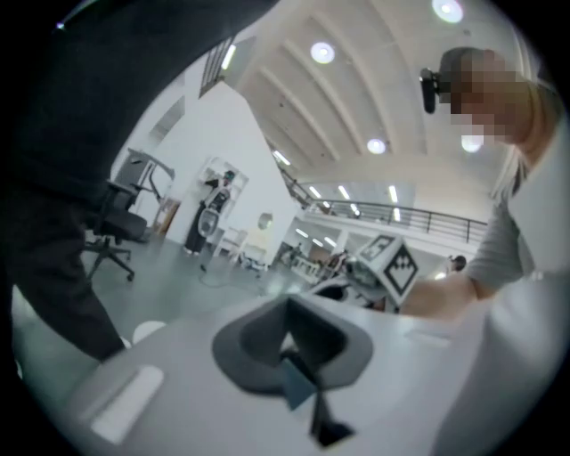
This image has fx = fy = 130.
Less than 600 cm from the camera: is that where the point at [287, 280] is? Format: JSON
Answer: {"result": true}
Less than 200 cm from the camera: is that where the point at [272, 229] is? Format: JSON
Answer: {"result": false}
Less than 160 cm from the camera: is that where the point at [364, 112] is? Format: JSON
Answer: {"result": false}
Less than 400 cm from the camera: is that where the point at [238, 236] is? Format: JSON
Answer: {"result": true}
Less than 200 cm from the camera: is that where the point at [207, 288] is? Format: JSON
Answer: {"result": true}
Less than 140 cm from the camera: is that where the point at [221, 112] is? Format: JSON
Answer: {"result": false}
